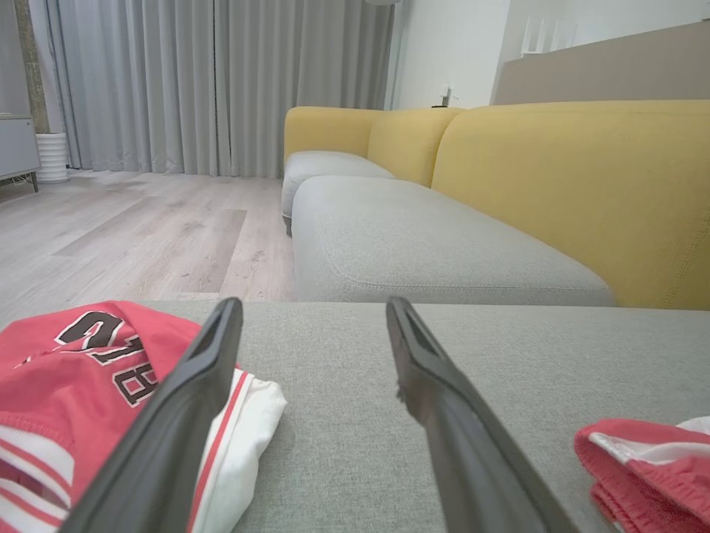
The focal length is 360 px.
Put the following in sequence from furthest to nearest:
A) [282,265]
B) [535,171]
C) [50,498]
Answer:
[282,265]
[535,171]
[50,498]

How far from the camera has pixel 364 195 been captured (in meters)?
1.16

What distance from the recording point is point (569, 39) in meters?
1.76

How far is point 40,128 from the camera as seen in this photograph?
249.5cm

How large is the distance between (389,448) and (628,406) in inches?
8.17

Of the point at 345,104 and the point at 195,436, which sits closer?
the point at 195,436

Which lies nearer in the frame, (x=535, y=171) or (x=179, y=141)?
(x=535, y=171)

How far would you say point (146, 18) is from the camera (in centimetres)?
295.8

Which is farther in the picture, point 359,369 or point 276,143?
point 276,143

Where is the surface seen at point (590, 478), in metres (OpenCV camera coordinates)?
(0.149, 0.134, 0.233)

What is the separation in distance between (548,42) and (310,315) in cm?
197.5

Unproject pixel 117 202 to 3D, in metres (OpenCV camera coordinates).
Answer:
(-1.570, -0.429, 2.236)

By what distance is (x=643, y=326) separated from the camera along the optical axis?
46.0 centimetres

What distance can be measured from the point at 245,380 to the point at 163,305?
0.733 feet

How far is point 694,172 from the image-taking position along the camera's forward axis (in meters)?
0.67

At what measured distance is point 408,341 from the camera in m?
0.09

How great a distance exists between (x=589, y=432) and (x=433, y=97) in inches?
102.78

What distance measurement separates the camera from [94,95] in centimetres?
306.8

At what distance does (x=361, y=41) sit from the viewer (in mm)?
3412

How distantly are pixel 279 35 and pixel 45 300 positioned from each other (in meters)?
3.12

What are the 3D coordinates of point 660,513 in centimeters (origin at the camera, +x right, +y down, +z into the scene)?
(15.8, 12.7, 18.8)

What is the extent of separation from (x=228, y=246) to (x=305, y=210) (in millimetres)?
669

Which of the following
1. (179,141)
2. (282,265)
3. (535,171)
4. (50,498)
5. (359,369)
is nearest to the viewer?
(50,498)
